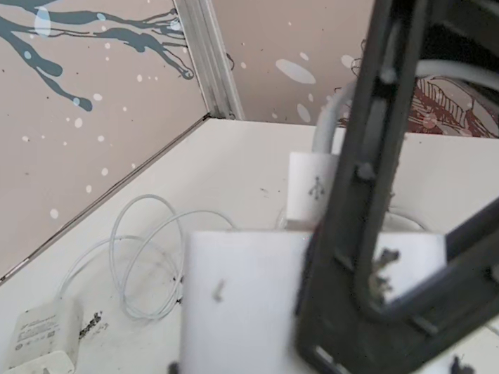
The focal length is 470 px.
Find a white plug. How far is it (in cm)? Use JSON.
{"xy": [42, 350], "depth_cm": 34.7}
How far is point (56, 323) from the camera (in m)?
0.369
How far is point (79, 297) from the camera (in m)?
0.429
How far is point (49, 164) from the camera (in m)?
0.557
